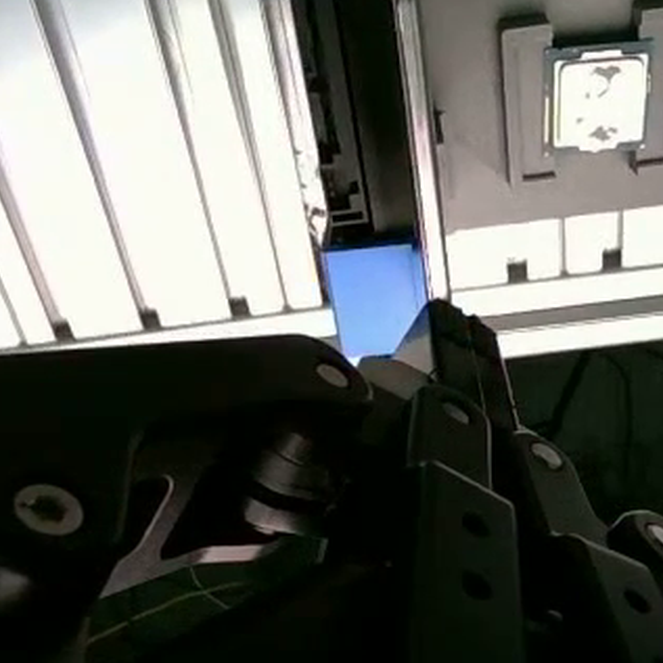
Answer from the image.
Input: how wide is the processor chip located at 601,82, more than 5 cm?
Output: no
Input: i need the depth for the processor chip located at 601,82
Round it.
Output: 29 cm
